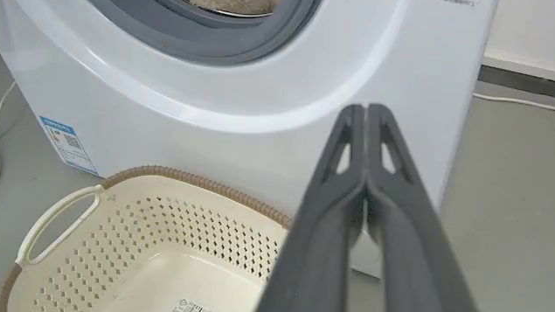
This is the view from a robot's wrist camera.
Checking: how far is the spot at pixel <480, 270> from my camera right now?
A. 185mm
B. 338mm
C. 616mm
C. 616mm
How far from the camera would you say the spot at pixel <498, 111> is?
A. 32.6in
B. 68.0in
A. 32.6in
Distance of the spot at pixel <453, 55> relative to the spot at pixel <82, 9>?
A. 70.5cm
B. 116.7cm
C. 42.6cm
C. 42.6cm
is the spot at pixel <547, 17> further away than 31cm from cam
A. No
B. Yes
B. Yes
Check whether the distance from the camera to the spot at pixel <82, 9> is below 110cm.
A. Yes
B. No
A. Yes
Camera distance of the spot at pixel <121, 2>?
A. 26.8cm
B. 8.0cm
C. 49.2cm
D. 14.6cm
C. 49.2cm
